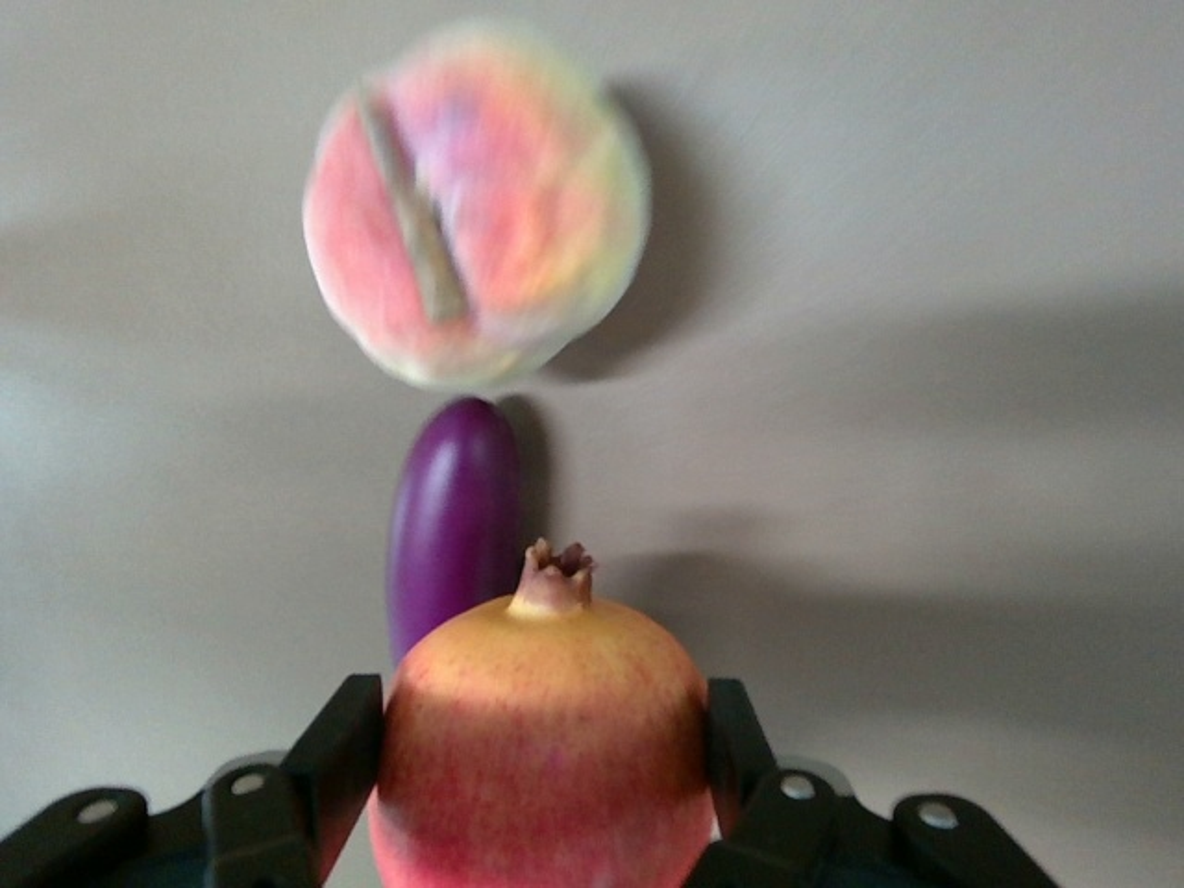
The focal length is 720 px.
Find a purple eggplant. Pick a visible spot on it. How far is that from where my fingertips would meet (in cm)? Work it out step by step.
Where the fingertips would meet: pixel (549, 707), depth ≈ 16.4 cm
Purple eggplant: pixel (454, 555), depth ≈ 20.0 cm
Forward = object depth − fingertip depth = 20.0 − 16.4 = 3.6 cm
Right of the fingertips ≈ -2.9 cm
Down from the fingertips ≈ -2.9 cm
Straight-line distance = √(forward² + right² + down²) = √(3.6² + (-2.9)² + (-2.9)²) = 5.5 cm
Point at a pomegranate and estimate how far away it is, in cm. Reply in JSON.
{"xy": [544, 763], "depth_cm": 12.5}
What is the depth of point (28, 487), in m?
0.347
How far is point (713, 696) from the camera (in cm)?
14.2
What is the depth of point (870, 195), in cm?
17.1
